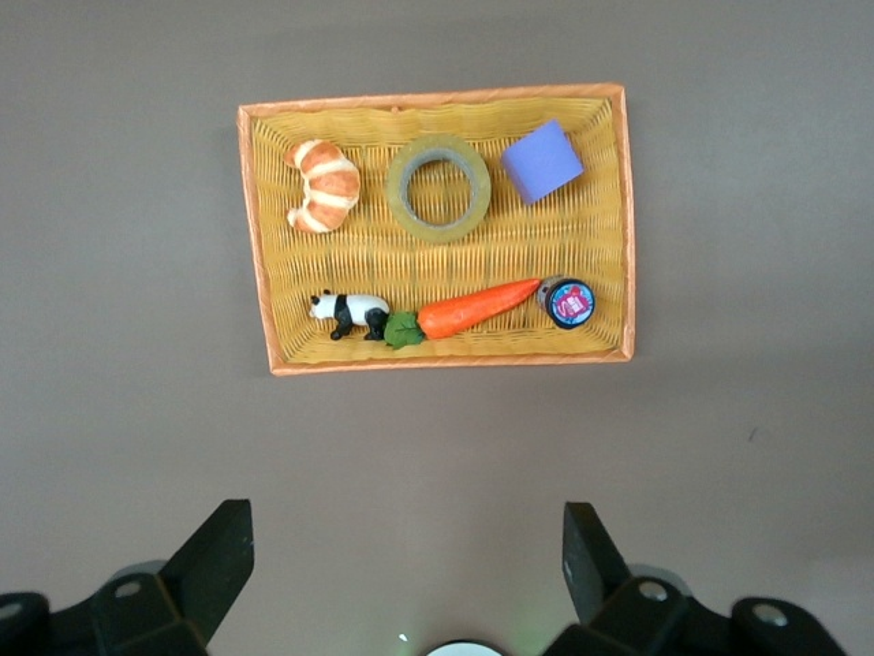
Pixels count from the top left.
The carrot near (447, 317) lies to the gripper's right.
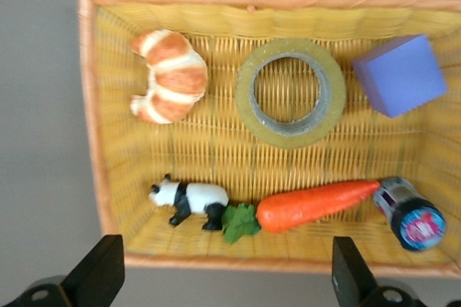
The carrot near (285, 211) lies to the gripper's right.
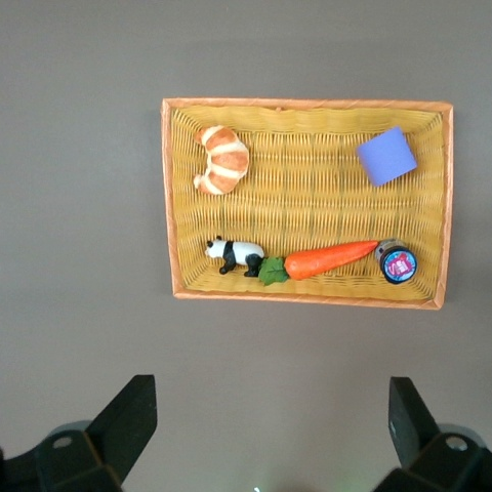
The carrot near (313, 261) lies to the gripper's right.
